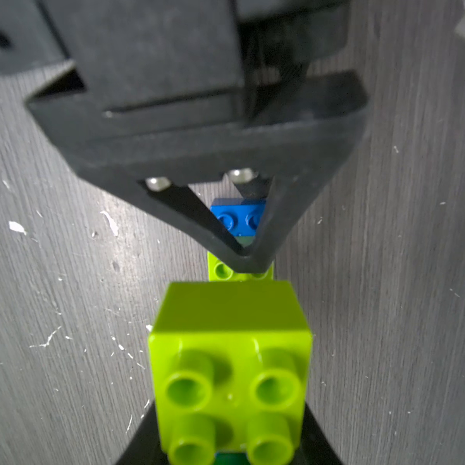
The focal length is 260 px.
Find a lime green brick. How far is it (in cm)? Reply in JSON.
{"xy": [230, 338], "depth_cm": 5.7}
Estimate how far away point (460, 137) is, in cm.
13.9
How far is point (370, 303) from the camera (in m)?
0.17
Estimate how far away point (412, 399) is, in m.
0.19
